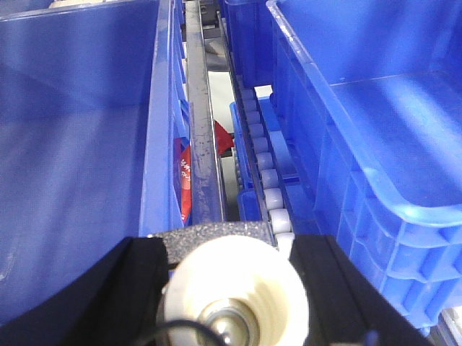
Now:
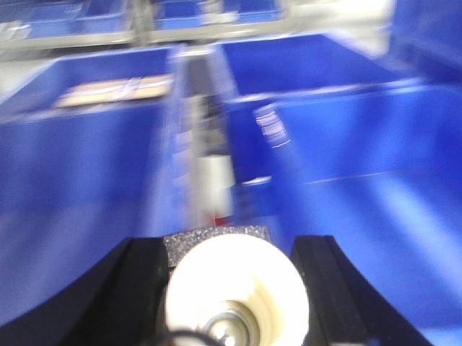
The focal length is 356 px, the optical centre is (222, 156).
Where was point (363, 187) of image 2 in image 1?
[375, 90]
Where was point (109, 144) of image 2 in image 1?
[104, 45]
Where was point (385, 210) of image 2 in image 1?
[397, 112]
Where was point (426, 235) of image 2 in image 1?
[438, 136]
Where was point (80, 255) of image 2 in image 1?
[85, 161]
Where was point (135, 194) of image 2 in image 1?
[136, 101]
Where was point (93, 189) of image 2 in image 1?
[92, 96]
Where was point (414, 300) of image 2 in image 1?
[422, 197]
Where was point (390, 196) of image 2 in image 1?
[403, 99]
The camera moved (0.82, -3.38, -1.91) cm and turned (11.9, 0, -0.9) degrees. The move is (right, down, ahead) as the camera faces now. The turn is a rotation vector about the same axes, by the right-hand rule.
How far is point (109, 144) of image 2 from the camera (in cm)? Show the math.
Match in image 1: (104, 45)
Lens distortion: small
Corrected for the turn = (104, 45) rotated by (-11.9, 0, 0.9) degrees = (110, 121)
Disparity in y = 121 − 144 = -23 px
Pixels from centre = 121 − 156 = -35 px
Depth = (focal length × move down − pixels from centre × move ahead) ÷ disparity = (356 × (-3.38) − (-35) × (-1.91)) ÷ (-23) = (-1203.28 − 66.85) ÷ (-23) = -1270.13 ÷ (-23) = 55.2 cm
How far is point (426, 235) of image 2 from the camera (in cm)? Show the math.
Match in image 1: (438, 136)
Lens distortion: small
Corrected for the turn = (438, 136) rotated by (-11.9, 0, 0.9) degrees = (440, 214)
Disparity in y = 214 − 235 = -21 px
Pixels from centre = 214 − 156 = 58 px
Depth = (focal length × move down − pixels from centre × move ahead) ÷ disparity = (356 × (-3.38) − 58 × (-1.91)) ÷ (-21) = (-1203.28 − (-110.78)) ÷ (-21) = -1092.5 ÷ (-21) = 52.0 cm
